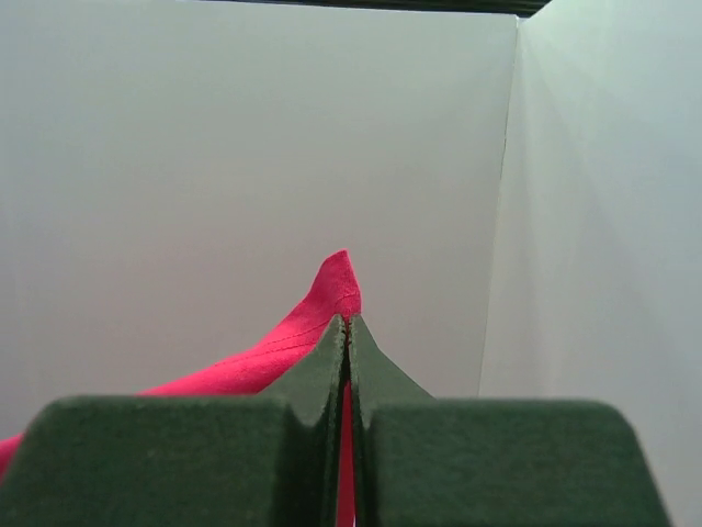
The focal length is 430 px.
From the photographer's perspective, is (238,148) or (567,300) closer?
(567,300)

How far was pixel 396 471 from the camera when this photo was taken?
0.102 feet

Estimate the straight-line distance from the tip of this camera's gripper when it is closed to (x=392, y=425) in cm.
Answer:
11.7

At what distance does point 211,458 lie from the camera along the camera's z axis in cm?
3.1

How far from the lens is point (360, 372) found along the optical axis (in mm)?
92

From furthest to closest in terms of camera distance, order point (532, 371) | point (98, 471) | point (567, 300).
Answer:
1. point (532, 371)
2. point (567, 300)
3. point (98, 471)

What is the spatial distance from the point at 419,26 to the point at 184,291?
573 mm

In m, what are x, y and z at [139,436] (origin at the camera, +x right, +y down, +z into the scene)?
(-0.016, 0.013, 0.032)

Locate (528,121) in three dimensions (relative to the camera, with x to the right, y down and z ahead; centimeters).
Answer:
(26.2, -21.7, 63.4)

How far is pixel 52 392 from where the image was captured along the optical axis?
771mm

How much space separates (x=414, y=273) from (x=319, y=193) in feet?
0.698

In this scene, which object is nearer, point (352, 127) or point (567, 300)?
point (567, 300)

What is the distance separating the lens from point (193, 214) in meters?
0.710

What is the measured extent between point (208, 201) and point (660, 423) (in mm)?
653

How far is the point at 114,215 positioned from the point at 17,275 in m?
0.202

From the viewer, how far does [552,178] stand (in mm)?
561

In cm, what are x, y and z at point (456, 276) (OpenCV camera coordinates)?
(18.5, 1.4, 75.7)

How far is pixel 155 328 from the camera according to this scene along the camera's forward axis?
0.753m

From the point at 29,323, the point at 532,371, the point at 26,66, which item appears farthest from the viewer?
the point at 29,323

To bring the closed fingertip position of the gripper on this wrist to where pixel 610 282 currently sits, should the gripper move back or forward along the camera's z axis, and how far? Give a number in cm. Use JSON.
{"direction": "forward", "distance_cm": 29.4}

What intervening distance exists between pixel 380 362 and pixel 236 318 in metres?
0.692

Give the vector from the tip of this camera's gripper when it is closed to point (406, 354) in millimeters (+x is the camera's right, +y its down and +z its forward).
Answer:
(102, 137, 637)

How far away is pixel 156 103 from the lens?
26.28 inches

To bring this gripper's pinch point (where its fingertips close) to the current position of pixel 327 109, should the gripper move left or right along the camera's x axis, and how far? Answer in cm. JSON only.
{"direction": "left", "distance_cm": 3.7}

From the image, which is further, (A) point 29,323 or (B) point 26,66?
(A) point 29,323

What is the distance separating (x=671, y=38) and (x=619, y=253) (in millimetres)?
193

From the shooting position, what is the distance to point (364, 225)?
2.390 feet
